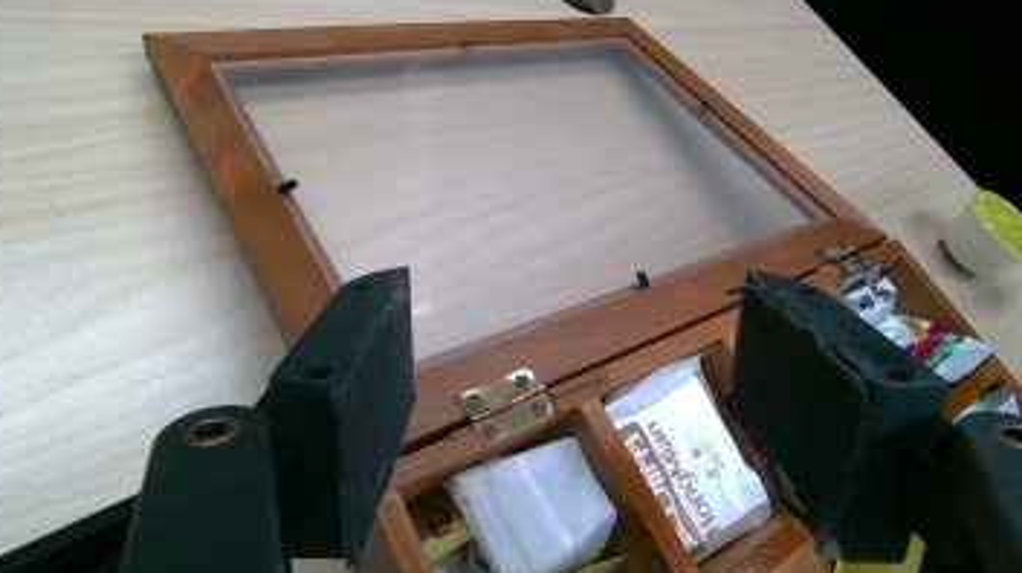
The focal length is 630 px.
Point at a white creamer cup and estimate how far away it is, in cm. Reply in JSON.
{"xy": [991, 235], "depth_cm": 36.3}
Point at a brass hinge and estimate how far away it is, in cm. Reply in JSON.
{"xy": [505, 406], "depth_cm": 16.8}
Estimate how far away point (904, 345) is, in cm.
25.1
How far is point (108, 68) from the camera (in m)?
0.238
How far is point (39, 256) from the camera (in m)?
0.192
